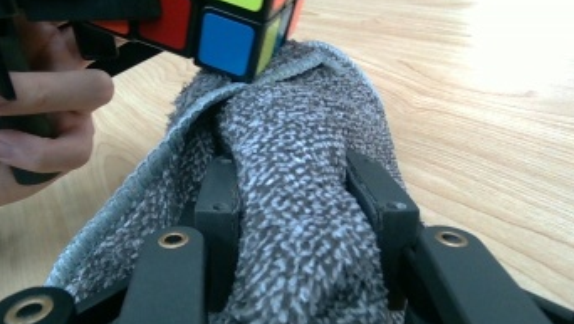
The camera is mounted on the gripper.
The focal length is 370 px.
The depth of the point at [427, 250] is 3 in.
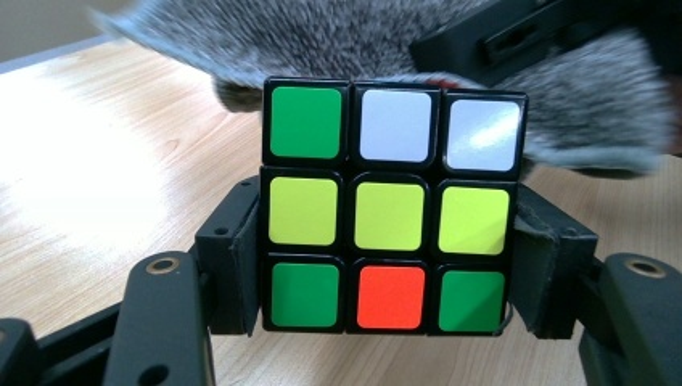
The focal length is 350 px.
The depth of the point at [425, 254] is 3 in.
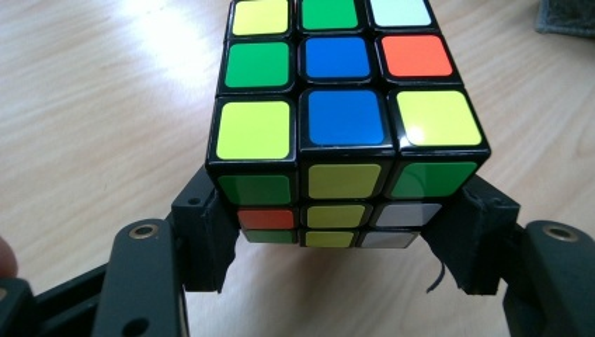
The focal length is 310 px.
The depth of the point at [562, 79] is 7 in.
